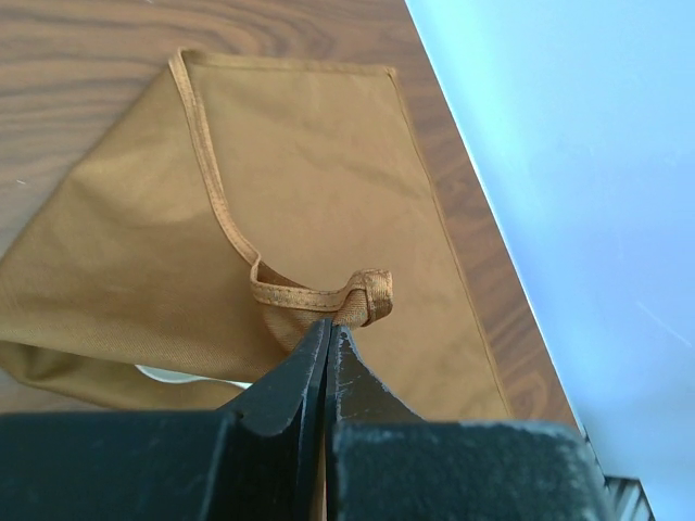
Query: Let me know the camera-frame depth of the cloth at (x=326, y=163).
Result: ~0.322 meters
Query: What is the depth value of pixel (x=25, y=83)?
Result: ~0.215 meters
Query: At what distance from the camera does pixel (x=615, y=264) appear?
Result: ~0.429 meters
